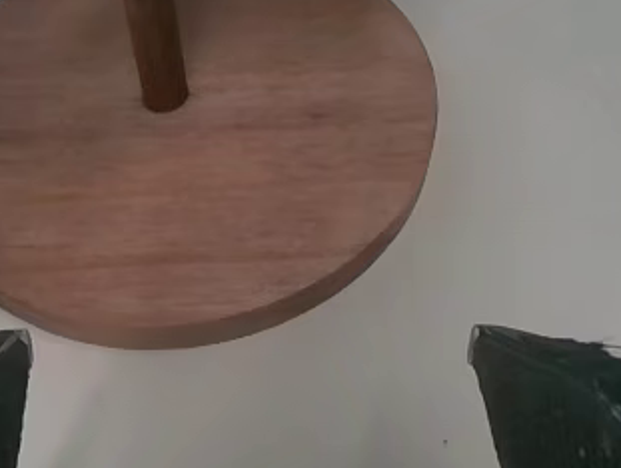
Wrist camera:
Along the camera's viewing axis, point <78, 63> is 22.6 cm out.
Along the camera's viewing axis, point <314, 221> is 19.5 cm out.
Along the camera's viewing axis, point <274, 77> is 22.1 cm out.
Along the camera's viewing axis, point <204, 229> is 19.3 cm out.
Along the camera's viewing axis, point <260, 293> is 18.4 cm out.
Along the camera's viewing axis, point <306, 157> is 20.6 cm out.
